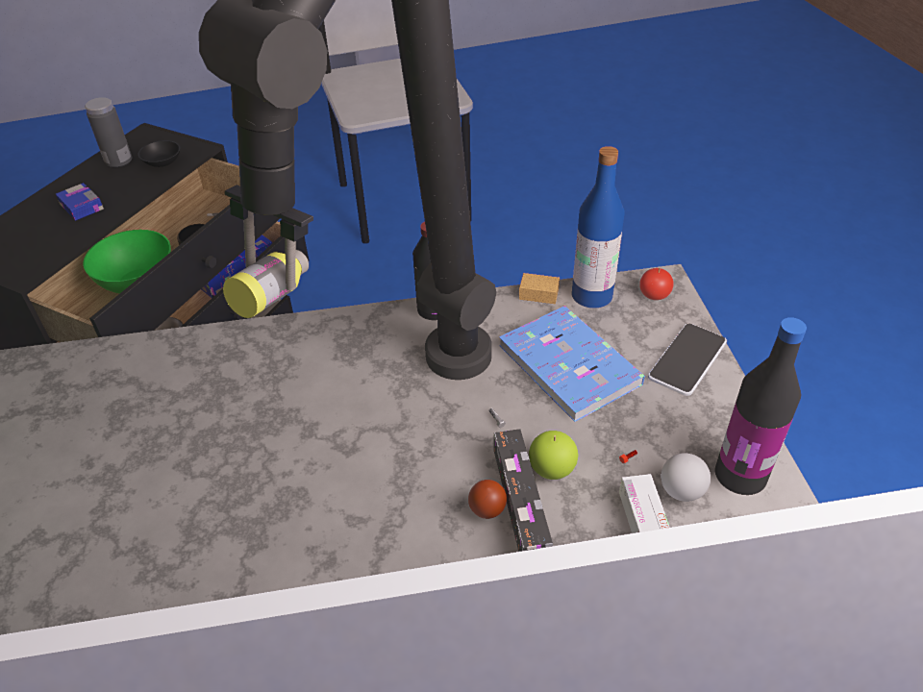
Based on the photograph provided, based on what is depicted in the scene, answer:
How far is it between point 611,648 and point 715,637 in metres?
0.100

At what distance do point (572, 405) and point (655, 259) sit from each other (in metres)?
1.616

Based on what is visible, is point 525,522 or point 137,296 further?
point 137,296

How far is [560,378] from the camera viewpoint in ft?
4.383

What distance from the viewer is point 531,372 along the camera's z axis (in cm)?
136.3

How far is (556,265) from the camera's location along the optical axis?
9.107 feet

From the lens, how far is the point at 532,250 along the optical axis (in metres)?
2.840

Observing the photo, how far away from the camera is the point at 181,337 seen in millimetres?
1458

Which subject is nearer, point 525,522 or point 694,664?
point 694,664

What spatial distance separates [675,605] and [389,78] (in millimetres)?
2436

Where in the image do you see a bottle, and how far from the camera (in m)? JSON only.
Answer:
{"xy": [599, 236], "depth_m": 1.378}

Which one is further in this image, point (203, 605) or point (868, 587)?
point (868, 587)

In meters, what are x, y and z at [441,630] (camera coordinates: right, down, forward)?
(-0.015, 0.221, 0.638)

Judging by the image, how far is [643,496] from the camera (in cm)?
114.7

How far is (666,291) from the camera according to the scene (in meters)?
1.469

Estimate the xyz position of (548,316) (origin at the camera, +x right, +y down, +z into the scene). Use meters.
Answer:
(0.153, -0.052, 1.443)

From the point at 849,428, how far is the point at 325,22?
2054 mm

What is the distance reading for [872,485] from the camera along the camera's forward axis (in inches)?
82.81

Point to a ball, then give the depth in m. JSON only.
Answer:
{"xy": [686, 477], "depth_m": 1.141}
